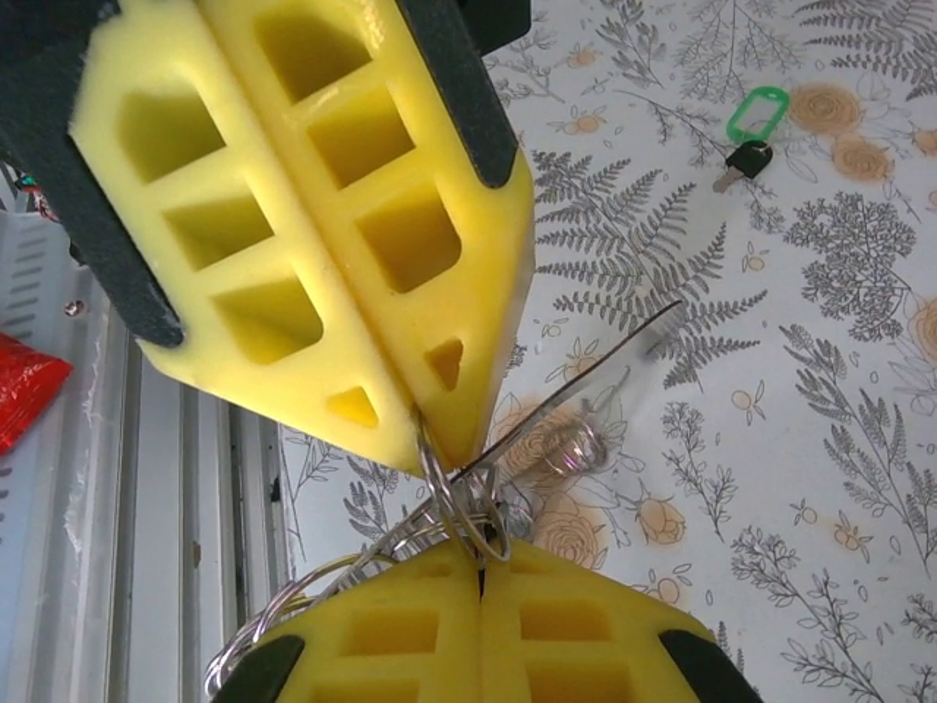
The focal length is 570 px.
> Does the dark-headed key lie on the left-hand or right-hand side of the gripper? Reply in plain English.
The answer is right.
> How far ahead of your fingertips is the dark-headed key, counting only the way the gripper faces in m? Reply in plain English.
It's 0.244 m.
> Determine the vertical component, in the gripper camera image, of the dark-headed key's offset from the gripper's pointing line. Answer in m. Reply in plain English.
It's 0.035 m up.
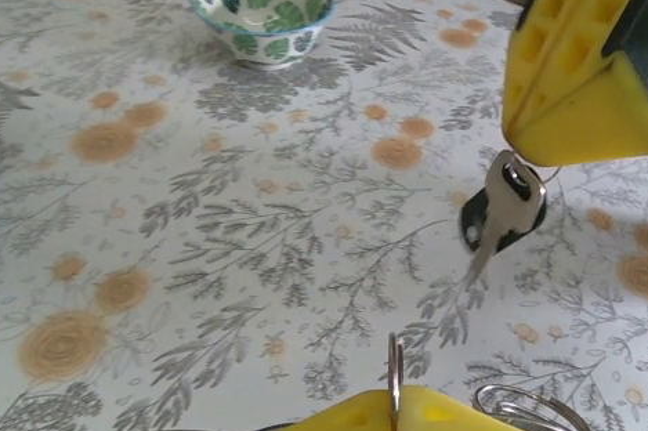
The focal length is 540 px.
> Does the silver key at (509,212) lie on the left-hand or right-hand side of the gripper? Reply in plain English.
The answer is right.
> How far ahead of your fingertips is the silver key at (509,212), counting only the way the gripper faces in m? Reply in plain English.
It's 0.076 m.
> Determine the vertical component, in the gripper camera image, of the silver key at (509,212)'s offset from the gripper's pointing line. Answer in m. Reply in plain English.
It's 0.004 m up.
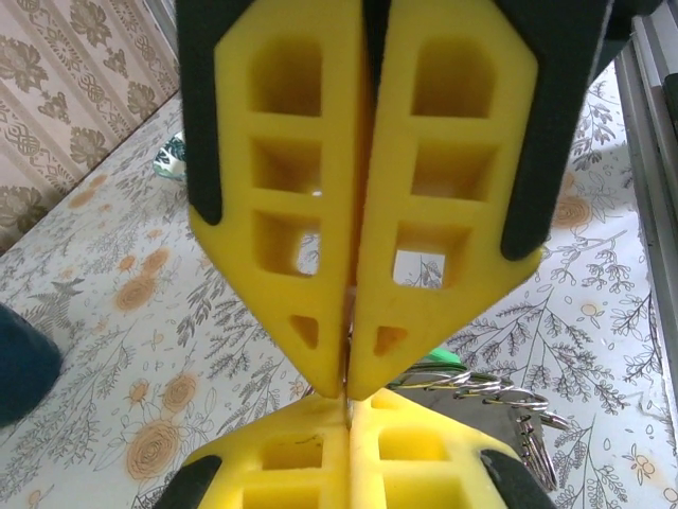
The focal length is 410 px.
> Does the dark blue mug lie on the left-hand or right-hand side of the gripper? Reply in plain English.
The answer is left.
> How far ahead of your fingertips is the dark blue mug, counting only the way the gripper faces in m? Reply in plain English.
It's 0.194 m.
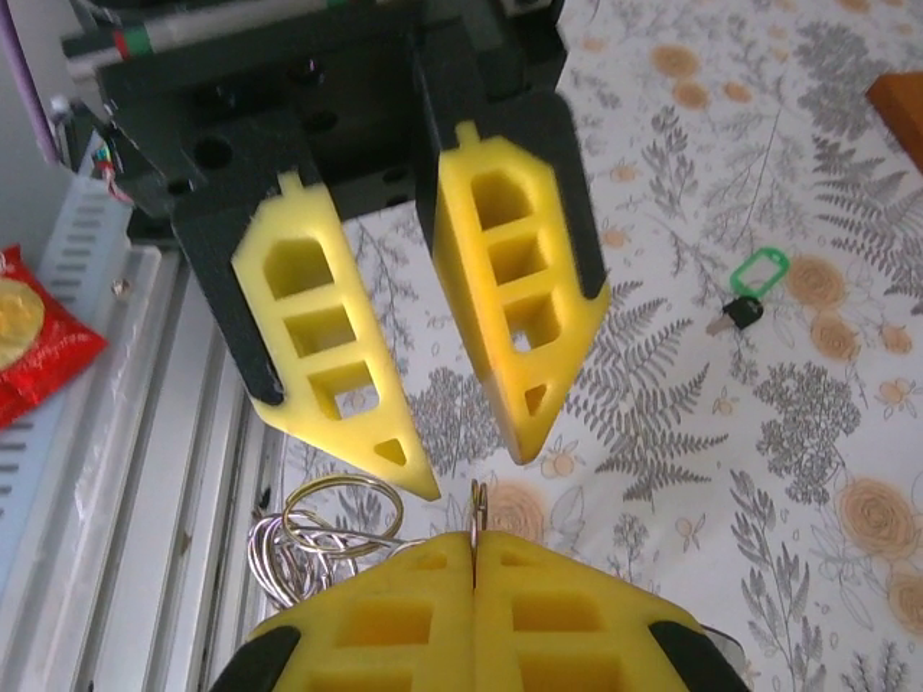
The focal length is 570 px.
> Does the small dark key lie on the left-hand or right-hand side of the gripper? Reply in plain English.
The answer is right.
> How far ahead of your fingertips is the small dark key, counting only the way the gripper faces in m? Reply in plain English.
It's 0.245 m.
